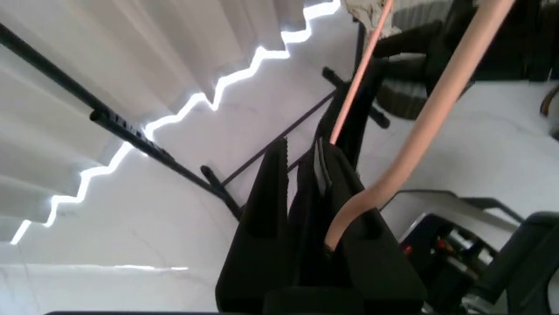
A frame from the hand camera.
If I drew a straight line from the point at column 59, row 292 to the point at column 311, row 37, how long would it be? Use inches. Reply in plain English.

The distance separating the point at column 59, row 292 and the point at column 311, row 37 is roughly 63.8 inches.

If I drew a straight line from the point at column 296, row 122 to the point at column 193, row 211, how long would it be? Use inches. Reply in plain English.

The distance separating the point at column 296, row 122 and the point at column 193, row 211 is roughly 23.8 inches.

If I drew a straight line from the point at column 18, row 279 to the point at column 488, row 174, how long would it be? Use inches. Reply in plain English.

The distance separating the point at column 18, row 279 and the point at column 488, row 174 is roughly 78.3 inches.

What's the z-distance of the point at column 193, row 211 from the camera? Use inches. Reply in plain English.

The estimated depth of the point at column 193, row 211 from the camera is 48.1 inches.

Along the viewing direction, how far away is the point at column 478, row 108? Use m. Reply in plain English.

The range from the camera to the point at column 478, row 108 is 1.181 metres.

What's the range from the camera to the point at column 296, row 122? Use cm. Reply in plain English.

From the viewpoint of this photo, the point at column 296, row 122 is 130.9 centimetres away.

